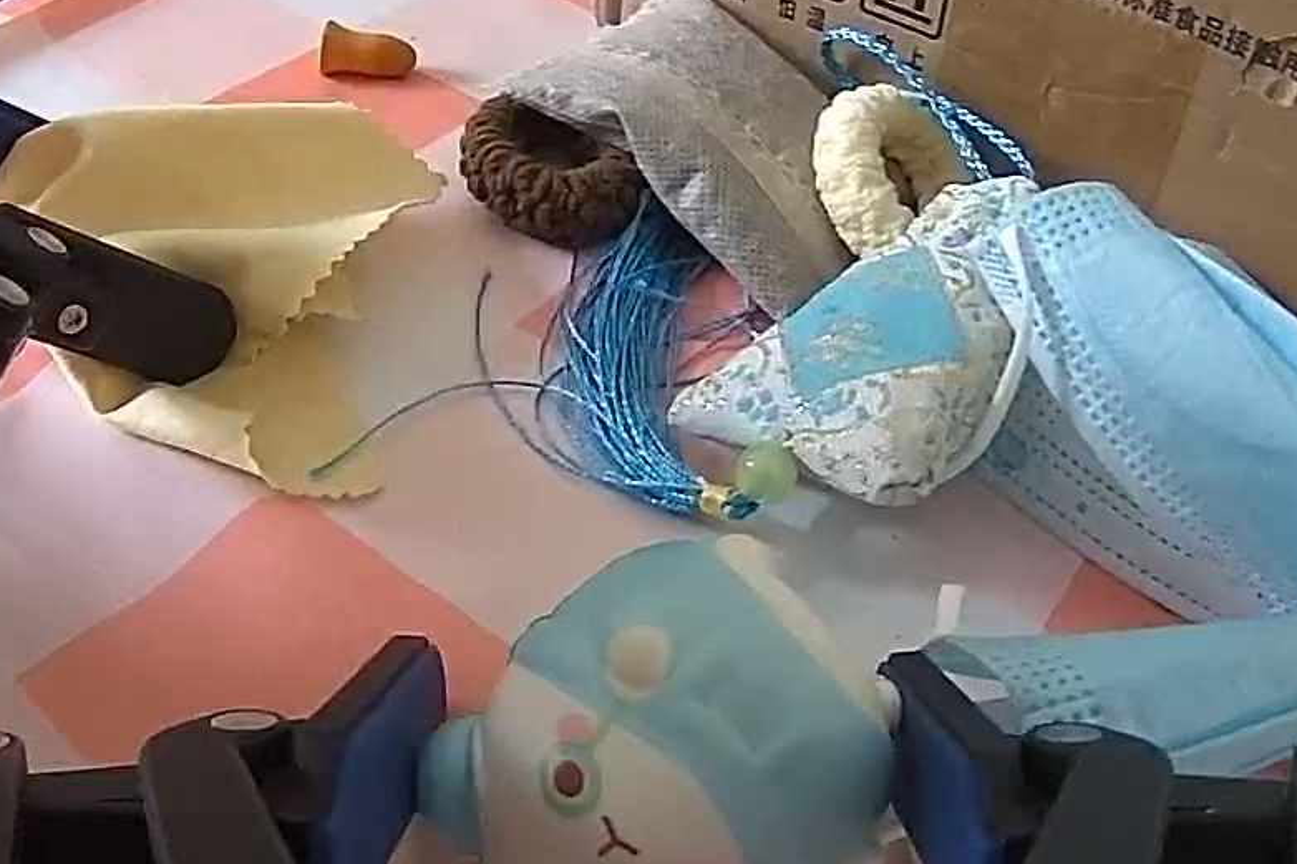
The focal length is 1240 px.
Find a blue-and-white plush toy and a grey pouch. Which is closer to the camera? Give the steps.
Blue-and-white plush toy: at (670, 770), depth ~ 11.6 cm
Grey pouch: at (680, 82), depth ~ 24.3 cm
Depths: 11.6 < 24.3
Closer to the camera: blue-and-white plush toy
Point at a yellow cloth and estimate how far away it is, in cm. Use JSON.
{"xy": [256, 201], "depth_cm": 20.8}
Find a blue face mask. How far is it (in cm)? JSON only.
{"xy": [1186, 433], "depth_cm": 17.0}
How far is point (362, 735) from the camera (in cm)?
11.3
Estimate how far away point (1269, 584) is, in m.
0.17
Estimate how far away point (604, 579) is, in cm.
13.2
